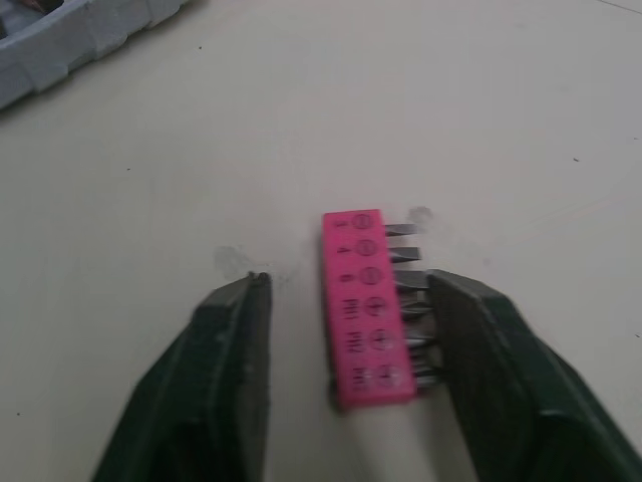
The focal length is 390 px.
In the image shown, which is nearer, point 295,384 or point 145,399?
point 145,399

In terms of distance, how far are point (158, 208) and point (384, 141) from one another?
0.236ft

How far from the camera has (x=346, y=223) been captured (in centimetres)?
9.8

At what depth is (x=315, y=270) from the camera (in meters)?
0.101

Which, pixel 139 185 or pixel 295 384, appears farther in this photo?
pixel 139 185

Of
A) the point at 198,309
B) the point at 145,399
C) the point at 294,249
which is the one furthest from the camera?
the point at 294,249

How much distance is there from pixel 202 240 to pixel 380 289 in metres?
0.051

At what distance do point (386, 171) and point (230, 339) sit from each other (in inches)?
2.78

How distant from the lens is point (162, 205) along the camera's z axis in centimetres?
11.5

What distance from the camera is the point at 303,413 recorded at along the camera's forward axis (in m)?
0.085

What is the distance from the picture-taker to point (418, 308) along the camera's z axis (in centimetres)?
9.7

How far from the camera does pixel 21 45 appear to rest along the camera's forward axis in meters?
0.123

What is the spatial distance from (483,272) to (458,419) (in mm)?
36

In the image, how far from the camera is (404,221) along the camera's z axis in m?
0.109

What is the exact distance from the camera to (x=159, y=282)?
0.330ft

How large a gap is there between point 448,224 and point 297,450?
68 mm

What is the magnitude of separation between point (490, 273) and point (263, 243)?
0.194ft

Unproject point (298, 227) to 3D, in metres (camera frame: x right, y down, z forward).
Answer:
(-0.006, -0.003, 0.109)

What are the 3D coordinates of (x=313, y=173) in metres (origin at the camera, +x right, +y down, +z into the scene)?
(-0.002, -0.020, 0.120)

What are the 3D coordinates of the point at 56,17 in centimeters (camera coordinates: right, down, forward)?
(-8.4, -7.1, 12.7)

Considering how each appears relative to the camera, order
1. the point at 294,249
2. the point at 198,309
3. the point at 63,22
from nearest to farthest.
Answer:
the point at 198,309, the point at 294,249, the point at 63,22

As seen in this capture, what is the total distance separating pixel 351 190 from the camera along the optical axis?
11.6 centimetres

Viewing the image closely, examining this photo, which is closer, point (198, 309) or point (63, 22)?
point (198, 309)
